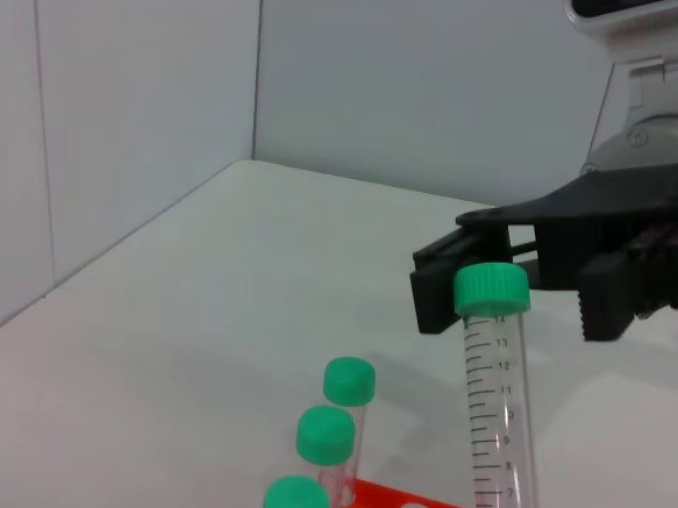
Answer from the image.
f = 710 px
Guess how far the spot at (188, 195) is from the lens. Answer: 72.0 centimetres
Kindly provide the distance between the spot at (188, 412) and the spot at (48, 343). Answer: 11.7 centimetres
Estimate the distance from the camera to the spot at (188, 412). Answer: 42.8 centimetres
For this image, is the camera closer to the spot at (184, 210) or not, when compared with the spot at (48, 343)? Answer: no
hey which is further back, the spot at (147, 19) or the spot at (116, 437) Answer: the spot at (147, 19)
